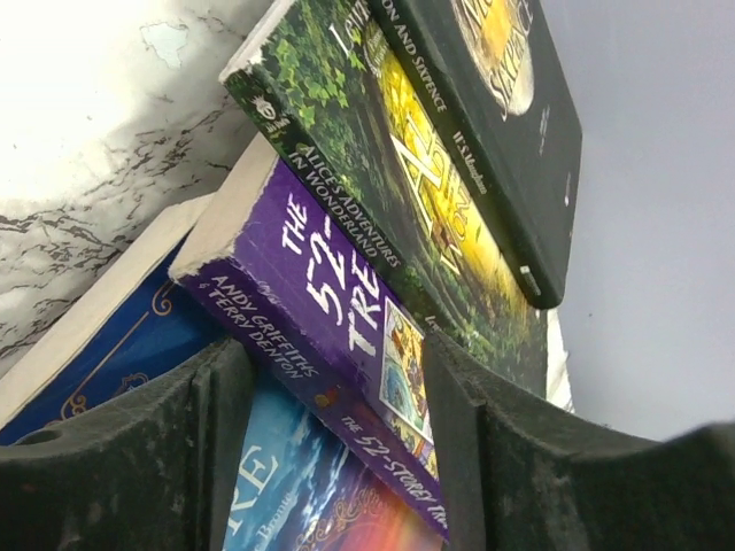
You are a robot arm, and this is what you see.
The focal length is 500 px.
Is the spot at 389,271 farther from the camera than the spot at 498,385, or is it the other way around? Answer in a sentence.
The spot at 389,271 sits farther back.
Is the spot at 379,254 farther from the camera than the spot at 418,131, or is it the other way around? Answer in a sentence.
The spot at 418,131 sits farther back.
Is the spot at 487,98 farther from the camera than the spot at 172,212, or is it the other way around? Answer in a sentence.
The spot at 487,98 sits farther back.
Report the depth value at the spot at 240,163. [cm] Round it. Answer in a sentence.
The spot at 240,163 sits about 14 centimetres away.
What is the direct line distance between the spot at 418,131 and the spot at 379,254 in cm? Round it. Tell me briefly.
Close to 5 centimetres.
